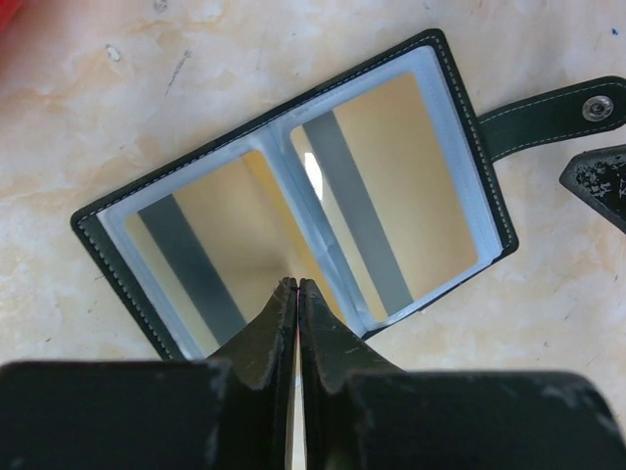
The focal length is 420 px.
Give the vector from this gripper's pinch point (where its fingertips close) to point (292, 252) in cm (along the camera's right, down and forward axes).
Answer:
(-0.2, -1.3, 1.1)

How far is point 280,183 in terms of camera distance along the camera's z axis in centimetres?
15.4

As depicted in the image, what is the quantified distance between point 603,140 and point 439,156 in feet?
0.314

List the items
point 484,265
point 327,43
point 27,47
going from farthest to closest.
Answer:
point 484,265 > point 327,43 > point 27,47

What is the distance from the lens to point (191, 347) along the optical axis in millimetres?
151

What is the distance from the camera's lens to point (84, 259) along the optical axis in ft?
0.501

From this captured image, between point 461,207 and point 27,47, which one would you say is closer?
point 27,47

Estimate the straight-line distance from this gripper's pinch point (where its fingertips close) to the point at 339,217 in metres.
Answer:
0.033

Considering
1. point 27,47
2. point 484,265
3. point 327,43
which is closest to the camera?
point 27,47

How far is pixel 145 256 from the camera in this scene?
0.139m

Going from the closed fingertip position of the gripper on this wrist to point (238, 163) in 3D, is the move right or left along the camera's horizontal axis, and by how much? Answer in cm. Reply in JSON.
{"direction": "left", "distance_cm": 2.1}

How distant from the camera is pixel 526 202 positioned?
200 mm

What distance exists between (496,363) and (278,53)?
0.176m

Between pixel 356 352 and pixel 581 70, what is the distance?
0.613 feet

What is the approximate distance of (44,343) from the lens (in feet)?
0.505

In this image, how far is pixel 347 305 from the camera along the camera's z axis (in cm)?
17.2

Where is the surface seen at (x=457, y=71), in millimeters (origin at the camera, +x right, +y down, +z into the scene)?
(59, -66, 174)

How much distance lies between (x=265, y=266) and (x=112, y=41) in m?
0.096

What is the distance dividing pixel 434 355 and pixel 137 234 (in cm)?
14.4

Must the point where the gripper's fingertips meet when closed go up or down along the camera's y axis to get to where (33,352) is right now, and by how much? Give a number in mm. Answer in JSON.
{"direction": "down", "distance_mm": 25}

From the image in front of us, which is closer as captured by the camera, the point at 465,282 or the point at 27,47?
the point at 27,47

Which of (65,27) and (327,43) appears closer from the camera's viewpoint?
(65,27)

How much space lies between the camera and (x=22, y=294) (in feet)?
0.489

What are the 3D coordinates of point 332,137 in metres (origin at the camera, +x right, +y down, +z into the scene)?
(0.007, -0.036, 0.156)

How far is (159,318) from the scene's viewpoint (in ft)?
0.481

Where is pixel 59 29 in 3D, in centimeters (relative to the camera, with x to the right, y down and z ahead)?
(-8.6, -6.9, 13.8)

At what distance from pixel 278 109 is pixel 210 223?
0.170ft
